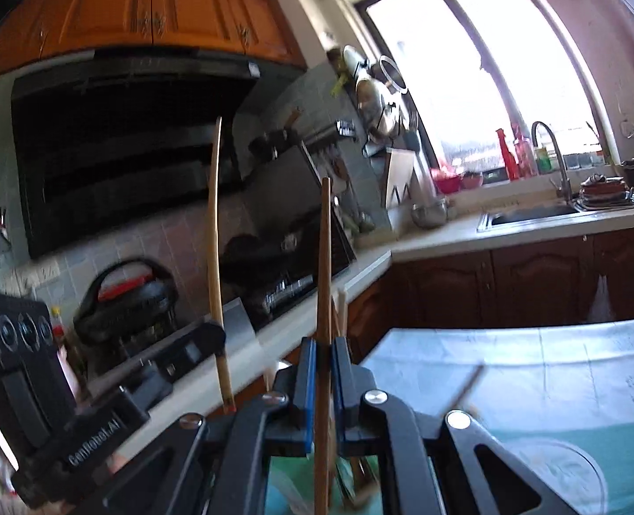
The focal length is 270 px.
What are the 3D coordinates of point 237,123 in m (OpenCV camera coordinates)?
(-0.369, -0.629, 1.121)

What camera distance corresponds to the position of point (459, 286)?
737 mm

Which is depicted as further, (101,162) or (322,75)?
(322,75)

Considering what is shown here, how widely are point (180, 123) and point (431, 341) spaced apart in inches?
41.85

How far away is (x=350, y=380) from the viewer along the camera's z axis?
3.43 inches

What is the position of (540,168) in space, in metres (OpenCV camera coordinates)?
(0.995, -0.420, 0.857)

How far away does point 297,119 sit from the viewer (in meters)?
1.149

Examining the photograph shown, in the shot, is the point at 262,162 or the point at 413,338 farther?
the point at 262,162

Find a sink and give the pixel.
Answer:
(529, 212)

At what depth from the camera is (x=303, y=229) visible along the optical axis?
34.22 inches

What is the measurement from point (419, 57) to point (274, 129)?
3.410 ft

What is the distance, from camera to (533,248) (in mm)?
568

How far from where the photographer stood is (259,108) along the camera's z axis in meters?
1.198

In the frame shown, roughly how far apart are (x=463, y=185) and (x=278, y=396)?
4.322ft

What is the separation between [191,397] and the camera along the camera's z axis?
37.1 cm

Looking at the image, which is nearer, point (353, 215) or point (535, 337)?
point (535, 337)

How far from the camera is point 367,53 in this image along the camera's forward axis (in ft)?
3.622

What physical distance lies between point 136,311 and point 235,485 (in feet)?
1.693
